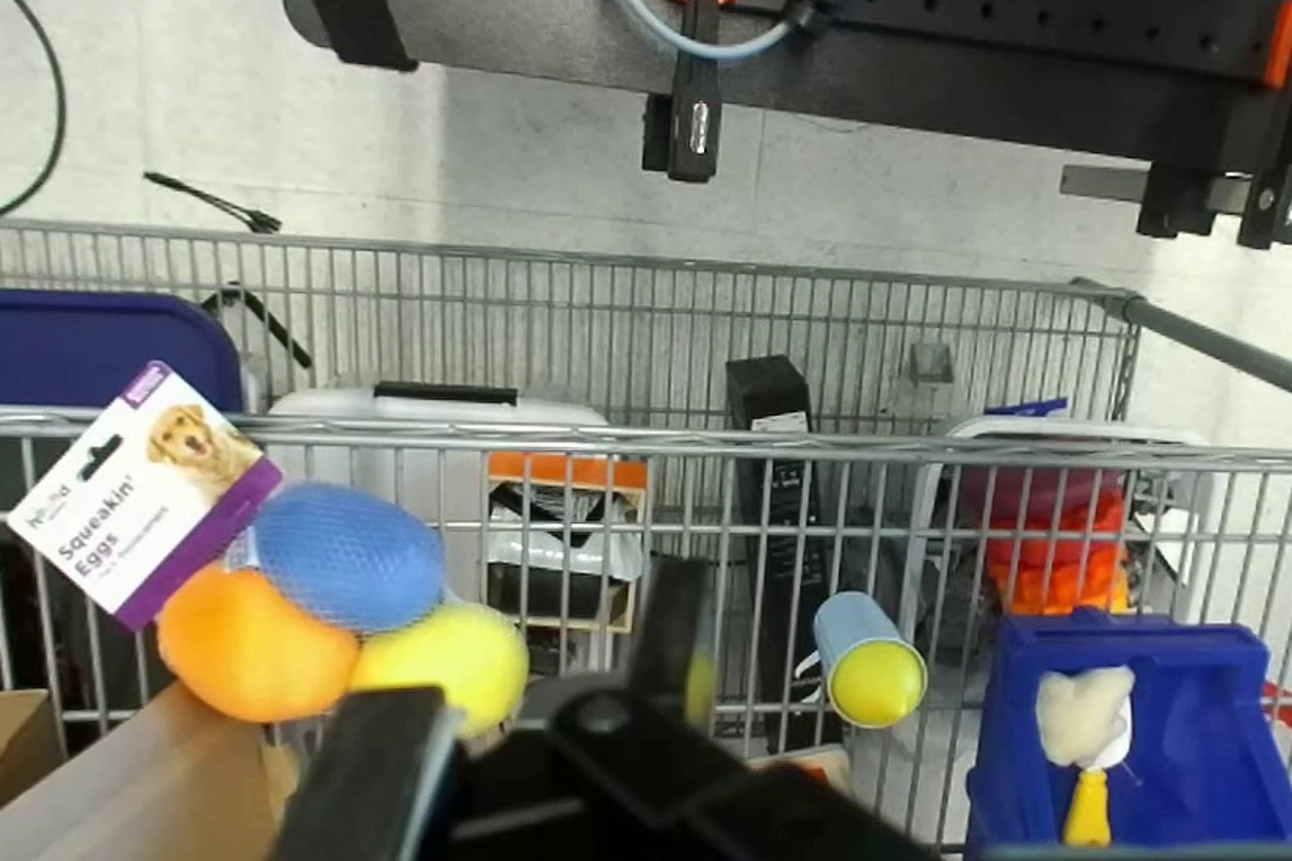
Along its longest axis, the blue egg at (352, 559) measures 8.6 centimeters.
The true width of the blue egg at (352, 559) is 5.9 centimeters.
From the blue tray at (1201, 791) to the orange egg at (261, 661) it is 47.6 centimeters.
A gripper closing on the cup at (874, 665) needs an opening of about 4.5 centimeters.
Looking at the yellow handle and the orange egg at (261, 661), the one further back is the yellow handle.
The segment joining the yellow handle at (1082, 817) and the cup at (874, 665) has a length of 19.8 centimeters.
